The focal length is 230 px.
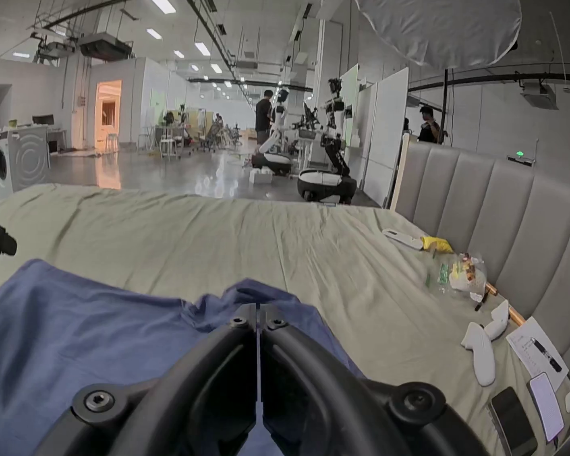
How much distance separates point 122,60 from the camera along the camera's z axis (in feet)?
14.585

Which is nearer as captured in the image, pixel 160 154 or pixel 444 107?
pixel 444 107

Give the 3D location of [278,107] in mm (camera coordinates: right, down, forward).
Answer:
(-82, -2072, 3581)

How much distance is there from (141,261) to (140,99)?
282.95 inches

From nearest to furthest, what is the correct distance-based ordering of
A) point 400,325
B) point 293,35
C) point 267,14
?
1. point 400,325
2. point 267,14
3. point 293,35

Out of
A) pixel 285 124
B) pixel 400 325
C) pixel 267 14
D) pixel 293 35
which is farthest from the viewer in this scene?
pixel 293 35

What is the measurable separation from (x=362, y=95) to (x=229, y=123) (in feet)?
14.162

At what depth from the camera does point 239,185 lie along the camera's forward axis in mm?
3263

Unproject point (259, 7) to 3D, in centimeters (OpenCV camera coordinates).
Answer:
(-51.7, -620.8, 441.2)

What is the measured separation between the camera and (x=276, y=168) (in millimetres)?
3882

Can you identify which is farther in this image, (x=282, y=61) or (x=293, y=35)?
(x=282, y=61)

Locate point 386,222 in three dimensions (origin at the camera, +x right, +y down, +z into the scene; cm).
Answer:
(42.0, -1.5, 88.7)

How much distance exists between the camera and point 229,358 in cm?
7.2

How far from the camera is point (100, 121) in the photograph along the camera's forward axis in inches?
199.82

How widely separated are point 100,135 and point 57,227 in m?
7.501

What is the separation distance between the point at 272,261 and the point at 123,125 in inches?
295.59

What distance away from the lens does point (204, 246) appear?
545 mm

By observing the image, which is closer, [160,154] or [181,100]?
[160,154]

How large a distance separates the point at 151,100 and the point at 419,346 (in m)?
7.903

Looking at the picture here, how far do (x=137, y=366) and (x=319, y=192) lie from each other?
2.570m

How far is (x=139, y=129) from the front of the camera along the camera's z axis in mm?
5426

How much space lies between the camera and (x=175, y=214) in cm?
69.8

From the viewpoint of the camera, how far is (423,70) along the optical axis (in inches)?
238.10
